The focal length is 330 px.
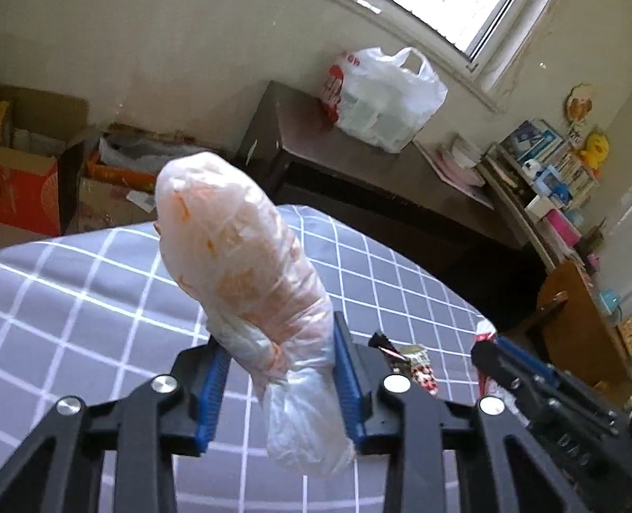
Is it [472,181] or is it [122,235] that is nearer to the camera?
[122,235]

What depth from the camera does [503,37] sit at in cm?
85.2

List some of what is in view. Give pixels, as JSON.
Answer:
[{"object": "see-through bag", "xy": [247, 295]}]

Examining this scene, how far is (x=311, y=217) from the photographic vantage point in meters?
0.33

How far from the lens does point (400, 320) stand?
0.985ft

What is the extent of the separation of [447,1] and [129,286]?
1.24m

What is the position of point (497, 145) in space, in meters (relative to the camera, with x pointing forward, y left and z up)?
(1.107, -0.742, 0.429)

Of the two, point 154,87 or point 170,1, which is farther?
point 154,87

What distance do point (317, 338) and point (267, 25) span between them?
2.847 ft

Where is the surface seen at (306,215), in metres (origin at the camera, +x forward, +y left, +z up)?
(0.335, 0.009, 0.042)

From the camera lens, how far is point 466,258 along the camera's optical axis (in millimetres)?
885

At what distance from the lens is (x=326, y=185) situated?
1.998ft

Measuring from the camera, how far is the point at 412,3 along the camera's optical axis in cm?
79.6

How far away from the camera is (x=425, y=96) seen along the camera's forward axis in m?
0.71

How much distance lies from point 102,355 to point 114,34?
2.943ft

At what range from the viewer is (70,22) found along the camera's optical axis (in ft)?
1.70

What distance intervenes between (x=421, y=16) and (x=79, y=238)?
116.0 centimetres

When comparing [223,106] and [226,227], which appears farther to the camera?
[223,106]
